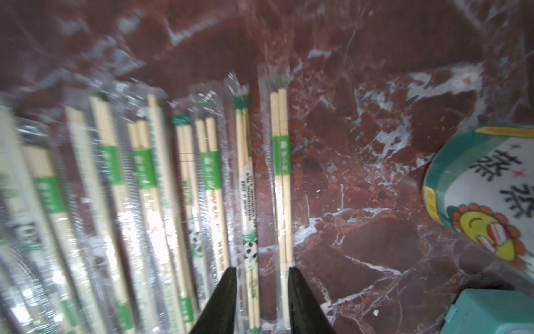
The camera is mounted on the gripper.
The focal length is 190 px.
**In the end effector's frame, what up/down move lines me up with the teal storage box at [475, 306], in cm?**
Move the gripper 8.3 cm down.

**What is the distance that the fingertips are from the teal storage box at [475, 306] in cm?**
Close to 20.3 cm.

